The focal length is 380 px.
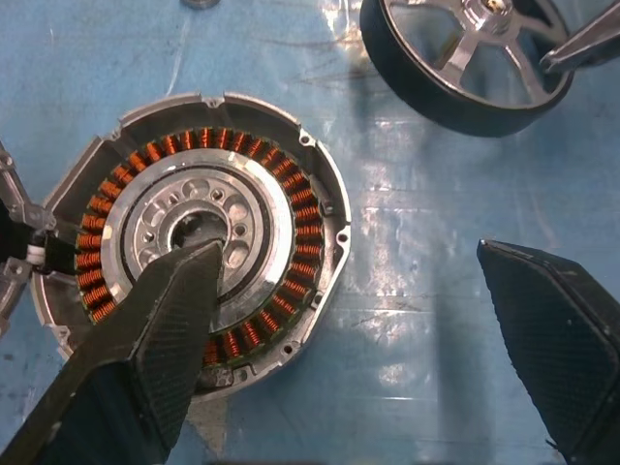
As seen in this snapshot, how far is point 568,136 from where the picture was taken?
0.491 ft

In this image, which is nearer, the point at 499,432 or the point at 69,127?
the point at 499,432

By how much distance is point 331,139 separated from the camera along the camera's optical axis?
15.2cm

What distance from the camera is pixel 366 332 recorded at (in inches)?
5.07

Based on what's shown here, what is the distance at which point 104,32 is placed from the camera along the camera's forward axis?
0.565 feet

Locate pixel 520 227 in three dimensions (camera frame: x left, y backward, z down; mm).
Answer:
(-77, -139, -3)

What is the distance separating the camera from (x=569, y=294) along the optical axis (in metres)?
0.068

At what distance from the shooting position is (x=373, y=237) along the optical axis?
0.139 meters

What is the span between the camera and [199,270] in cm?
8.7

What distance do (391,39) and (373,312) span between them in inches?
3.61

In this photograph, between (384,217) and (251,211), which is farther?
(384,217)

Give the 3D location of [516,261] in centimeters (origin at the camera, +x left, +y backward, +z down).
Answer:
(-4.6, -8.5, 0.6)

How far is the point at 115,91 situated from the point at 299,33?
0.274ft

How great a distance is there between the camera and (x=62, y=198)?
0.374ft

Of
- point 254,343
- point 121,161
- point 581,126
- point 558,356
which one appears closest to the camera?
point 558,356

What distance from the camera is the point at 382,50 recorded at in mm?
130

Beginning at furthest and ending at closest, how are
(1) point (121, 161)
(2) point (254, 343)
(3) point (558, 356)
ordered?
(1) point (121, 161) > (2) point (254, 343) > (3) point (558, 356)

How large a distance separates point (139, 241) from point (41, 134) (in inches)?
3.43

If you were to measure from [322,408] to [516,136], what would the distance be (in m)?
0.125

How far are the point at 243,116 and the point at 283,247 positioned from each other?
46mm

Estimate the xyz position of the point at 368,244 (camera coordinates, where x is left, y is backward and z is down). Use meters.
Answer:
(-0.021, -0.138, 0.004)

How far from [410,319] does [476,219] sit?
0.147 ft
